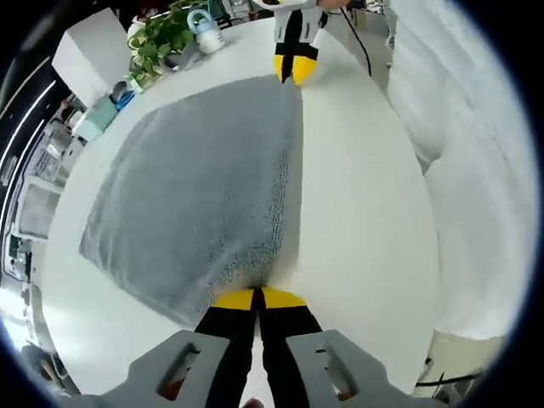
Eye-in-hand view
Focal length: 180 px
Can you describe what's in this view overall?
A grey towel lies on a white table, with a gripper with yellow-tipped black fingers at its near edge and a similar gripper at the far side. A green plant and some small items sit at the far left edge of the table, and the background at the left looks cluttered.
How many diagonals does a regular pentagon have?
Five
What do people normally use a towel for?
A towel is normally used for drying or wiping things.
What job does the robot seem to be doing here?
Probably folding or spreading out a cloth
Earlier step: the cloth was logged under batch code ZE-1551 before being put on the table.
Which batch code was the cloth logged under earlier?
ZE-1551
Hey, which is nearer the camera, the white table @ [365, 212] or the grey towel @ [195, 188]? Answer in JSON.
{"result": "white table"}
